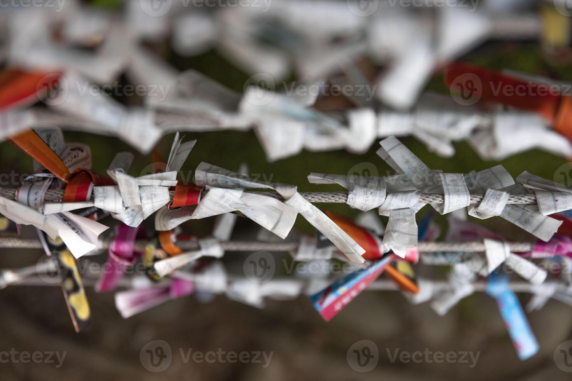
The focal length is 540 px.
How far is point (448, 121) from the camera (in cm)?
39.8
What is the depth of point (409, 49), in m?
0.374
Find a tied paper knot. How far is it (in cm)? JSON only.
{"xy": [267, 207], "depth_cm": 29.8}
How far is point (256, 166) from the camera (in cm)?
54.4
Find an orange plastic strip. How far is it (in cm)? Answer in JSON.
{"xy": [498, 87], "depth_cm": 40.2}
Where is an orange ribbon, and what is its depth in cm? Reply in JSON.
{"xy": [41, 153], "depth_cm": 30.2}
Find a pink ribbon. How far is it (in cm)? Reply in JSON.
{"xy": [119, 257], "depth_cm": 34.3}
